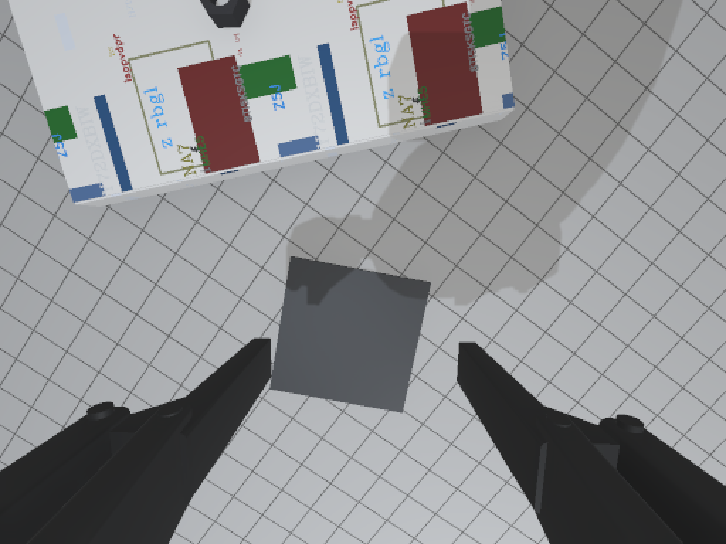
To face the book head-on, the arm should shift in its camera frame up.
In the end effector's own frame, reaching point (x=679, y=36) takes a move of 0.170 metres right, 0.154 metres up and 0.071 metres forward.
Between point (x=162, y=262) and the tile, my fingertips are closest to the tile.
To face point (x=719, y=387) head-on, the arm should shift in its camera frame down.
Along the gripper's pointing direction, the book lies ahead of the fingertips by 0.053 metres.
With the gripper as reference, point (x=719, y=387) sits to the right.
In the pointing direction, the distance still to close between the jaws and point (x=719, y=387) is 0.070 metres.
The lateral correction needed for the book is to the left.
